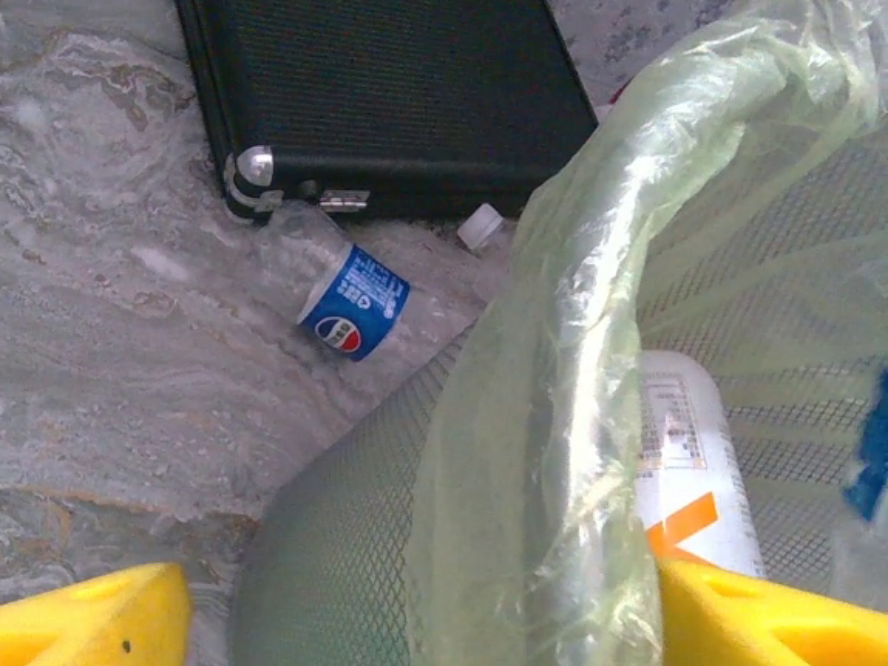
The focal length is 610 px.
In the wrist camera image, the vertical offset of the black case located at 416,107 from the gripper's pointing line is 2.2 in up.
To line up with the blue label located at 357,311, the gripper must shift left.
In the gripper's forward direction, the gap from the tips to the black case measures 14.0 in.
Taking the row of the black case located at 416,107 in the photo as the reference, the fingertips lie below it.
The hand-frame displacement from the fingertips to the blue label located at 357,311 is 1.1 in left, 1.7 in down and 9.6 in forward.
